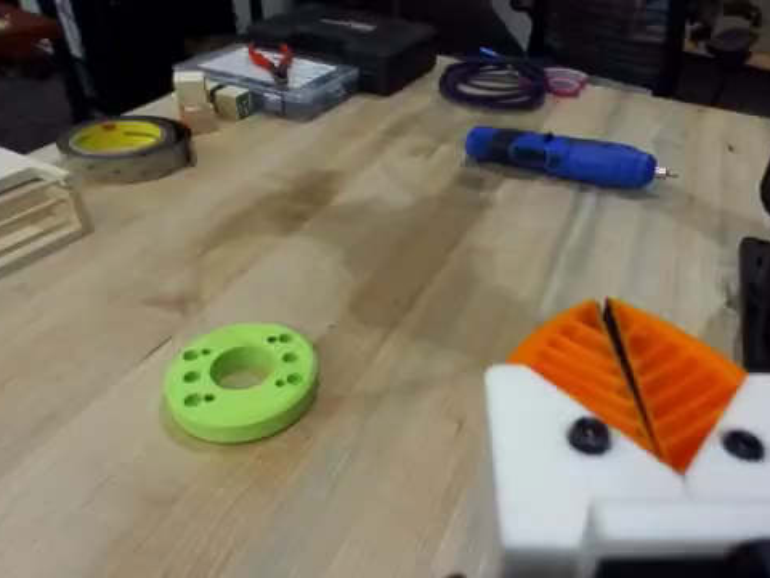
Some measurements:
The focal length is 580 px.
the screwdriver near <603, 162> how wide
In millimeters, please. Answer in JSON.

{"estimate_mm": 43}

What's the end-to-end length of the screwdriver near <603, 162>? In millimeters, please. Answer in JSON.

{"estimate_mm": 235}

